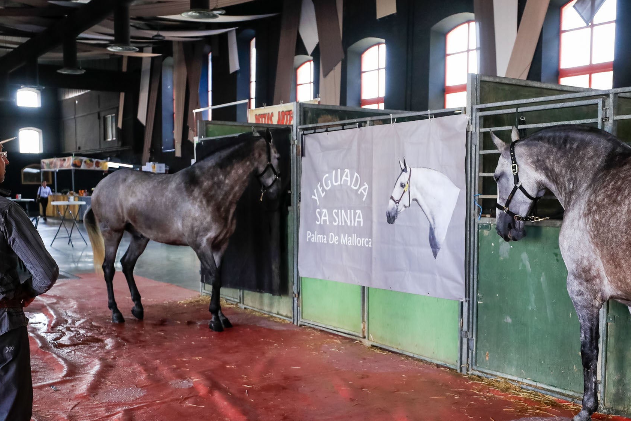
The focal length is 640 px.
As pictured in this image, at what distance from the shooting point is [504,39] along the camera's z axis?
8604 millimetres

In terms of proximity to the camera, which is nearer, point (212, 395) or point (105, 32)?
point (212, 395)

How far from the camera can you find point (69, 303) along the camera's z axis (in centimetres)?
760

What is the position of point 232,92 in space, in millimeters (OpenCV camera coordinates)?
(-1961, -2792, 15735)

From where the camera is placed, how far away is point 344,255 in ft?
18.4

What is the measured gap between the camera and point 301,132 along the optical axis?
6362 millimetres

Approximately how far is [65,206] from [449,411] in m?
18.0

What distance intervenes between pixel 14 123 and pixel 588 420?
2904cm

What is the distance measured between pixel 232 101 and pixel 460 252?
474 inches

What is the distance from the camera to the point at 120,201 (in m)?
7.02

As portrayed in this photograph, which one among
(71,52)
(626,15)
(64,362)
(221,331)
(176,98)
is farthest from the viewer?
(176,98)

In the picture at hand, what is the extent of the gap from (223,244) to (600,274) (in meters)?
4.02

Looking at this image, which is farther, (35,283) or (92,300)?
(92,300)

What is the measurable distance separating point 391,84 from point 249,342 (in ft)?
20.9

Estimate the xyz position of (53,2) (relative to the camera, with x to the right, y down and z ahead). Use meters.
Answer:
(-4.74, -3.75, 12.34)

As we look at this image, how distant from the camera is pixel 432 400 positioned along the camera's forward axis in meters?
3.99

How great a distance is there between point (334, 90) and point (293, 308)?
647cm

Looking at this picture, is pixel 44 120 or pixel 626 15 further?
pixel 44 120

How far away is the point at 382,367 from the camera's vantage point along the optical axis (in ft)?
15.7

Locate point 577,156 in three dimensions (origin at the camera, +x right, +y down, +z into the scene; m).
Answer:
(1.48, -0.30, 3.56)

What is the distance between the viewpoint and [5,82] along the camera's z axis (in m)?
19.7

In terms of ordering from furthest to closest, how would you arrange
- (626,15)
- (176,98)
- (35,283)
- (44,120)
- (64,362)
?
(44,120) → (176,98) → (626,15) → (64,362) → (35,283)

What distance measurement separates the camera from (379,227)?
16.9 feet
